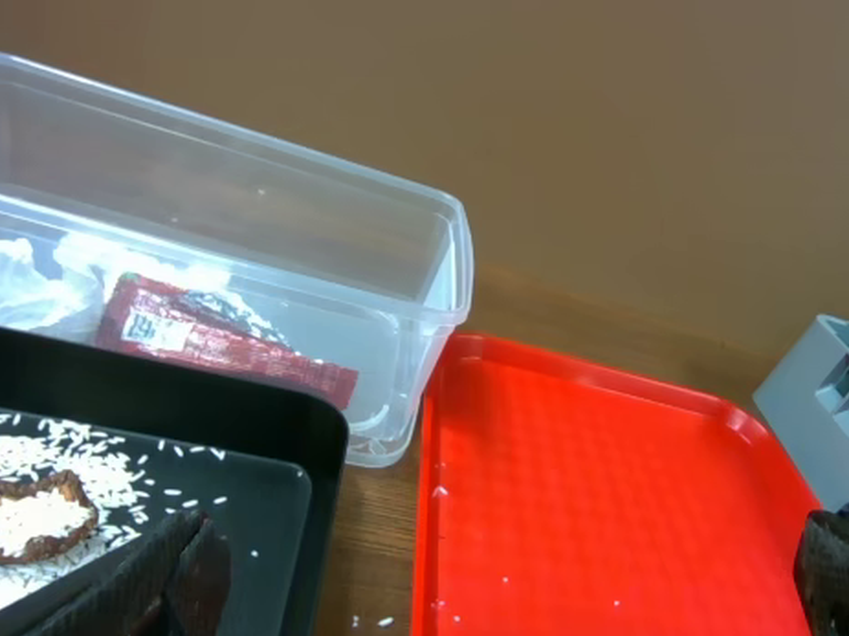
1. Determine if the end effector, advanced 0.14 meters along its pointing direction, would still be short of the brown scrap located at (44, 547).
No.
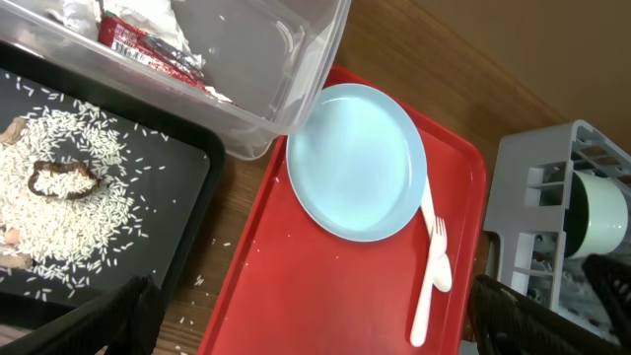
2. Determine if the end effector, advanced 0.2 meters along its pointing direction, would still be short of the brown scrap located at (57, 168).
No.
